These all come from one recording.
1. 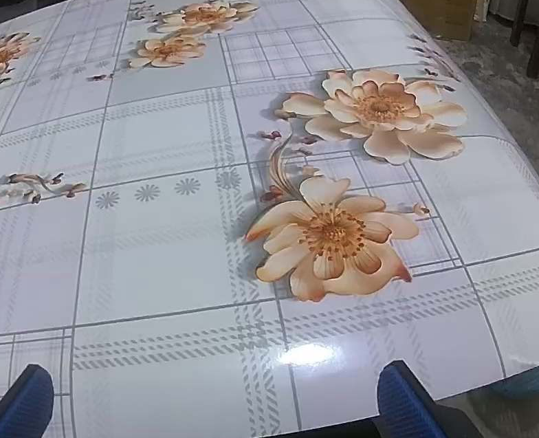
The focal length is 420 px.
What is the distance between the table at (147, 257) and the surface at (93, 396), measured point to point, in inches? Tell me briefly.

They're about 3.0 inches apart.

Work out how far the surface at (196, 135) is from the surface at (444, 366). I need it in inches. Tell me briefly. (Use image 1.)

It comes to 8.1 inches.

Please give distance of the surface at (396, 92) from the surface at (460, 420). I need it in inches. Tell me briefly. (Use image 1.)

Just about 10.7 inches.

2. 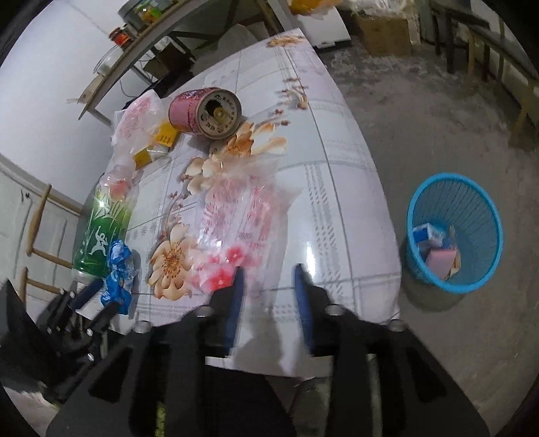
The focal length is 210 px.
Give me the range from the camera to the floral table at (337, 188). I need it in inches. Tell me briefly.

About 6.5 inches.

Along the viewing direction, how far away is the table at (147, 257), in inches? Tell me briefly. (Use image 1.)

Around 8.3 inches.

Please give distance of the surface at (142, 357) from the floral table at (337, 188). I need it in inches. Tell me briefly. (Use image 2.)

About 6.7 inches, straight-line.

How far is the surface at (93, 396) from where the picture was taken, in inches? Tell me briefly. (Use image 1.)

It's about 6.4 inches away.

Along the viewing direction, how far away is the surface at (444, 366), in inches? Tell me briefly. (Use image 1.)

Roughly 6.7 inches.

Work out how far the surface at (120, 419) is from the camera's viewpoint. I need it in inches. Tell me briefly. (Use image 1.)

Estimated at 6.2 inches.

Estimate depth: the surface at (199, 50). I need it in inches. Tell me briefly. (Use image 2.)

It's roughly 38.0 inches from the lens.

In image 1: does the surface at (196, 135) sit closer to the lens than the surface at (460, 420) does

Nope

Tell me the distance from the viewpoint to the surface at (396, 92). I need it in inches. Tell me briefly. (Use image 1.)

Somewhere near 11.9 inches.

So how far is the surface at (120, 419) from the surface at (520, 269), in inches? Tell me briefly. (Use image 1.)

I'd say 8.4 inches.

